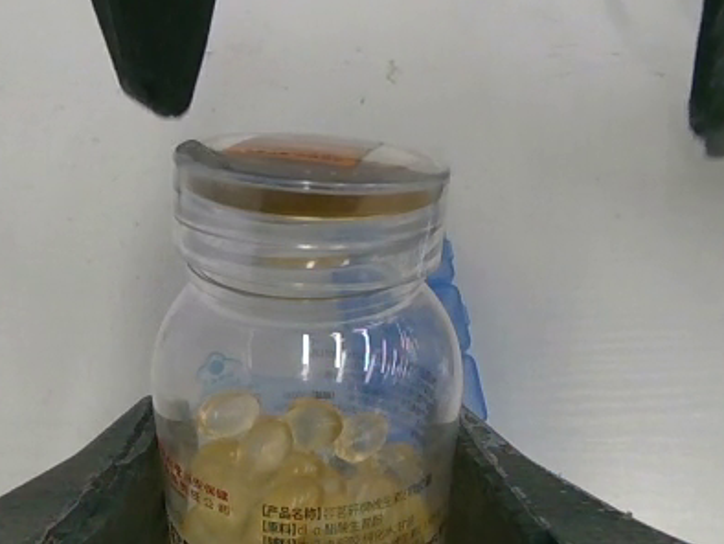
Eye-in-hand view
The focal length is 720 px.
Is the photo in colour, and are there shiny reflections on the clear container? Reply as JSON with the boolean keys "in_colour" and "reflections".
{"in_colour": true, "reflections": true}
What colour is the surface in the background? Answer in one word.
White
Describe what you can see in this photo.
A clear jar with a lid holds yellowish, see-through softgel capsules and has Chinese text printed on its side. Something blue is partly visible behind it, against a plain pale surface. Dark gripper parts show at the top and bottom edges of the photo.
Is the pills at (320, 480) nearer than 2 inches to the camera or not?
no
